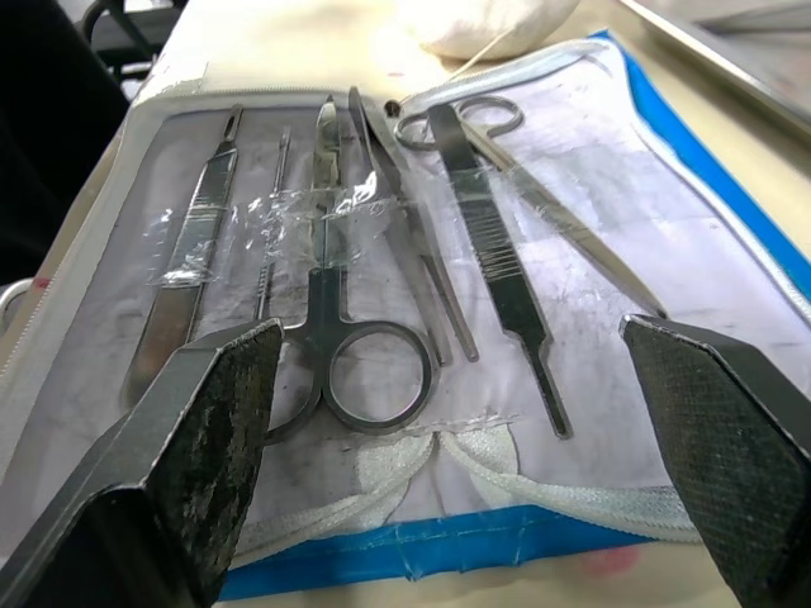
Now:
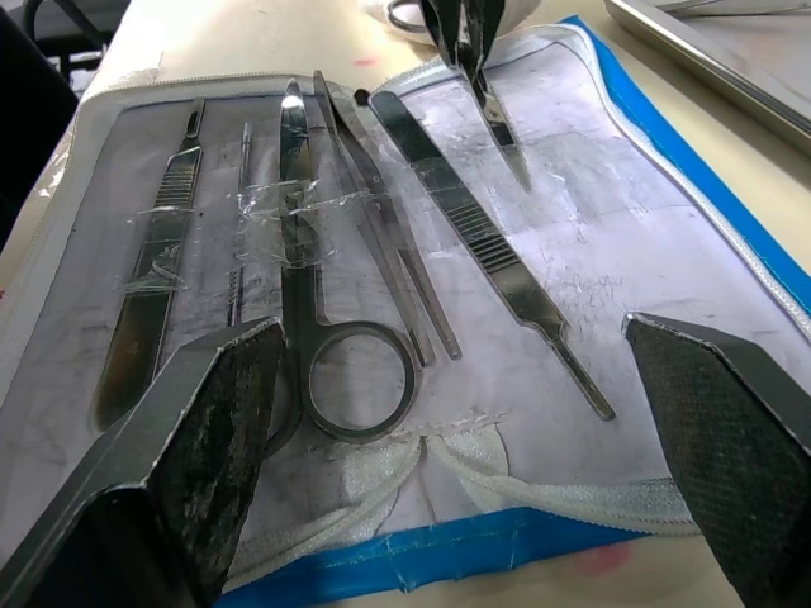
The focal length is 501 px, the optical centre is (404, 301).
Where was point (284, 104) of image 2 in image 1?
[320, 116]
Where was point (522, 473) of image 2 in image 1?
[532, 472]
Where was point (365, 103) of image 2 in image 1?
[395, 114]
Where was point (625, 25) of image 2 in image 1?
[659, 41]
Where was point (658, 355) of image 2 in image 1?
on the gripper
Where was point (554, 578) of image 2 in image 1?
[559, 577]
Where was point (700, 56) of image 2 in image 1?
[734, 71]
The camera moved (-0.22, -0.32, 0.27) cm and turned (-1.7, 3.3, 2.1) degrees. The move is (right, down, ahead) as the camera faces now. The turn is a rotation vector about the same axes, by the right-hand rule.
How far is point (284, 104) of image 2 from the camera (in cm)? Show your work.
In image 1: (320, 116)
Lens distortion: small
With the camera's turn undone = (320, 116) rotated by (1.7, -3.3, -2.1) degrees = (282, 100)
Parallax in y = 100 - 104 = -4 px, too small to triangulate
Depth by eye ≈ 17.1 cm
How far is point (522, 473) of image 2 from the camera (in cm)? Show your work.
In image 1: (532, 472)
Lens distortion: small
With the camera's turn undone = (532, 472) rotated by (1.7, -3.3, -2.1) degrees = (506, 449)
Parallax in y = 449 - 473 = -24 px
Pixels from centre = 449 - 301 = 148 px
Depth = (focal length · move down - pixels from centre · move ahead) / parallax = (501 · (-0.32) - 148 · 0.27) / (-24) = (-160.32 - 39.96) / (-24) = -200.28 / (-24) = 8.3 cm
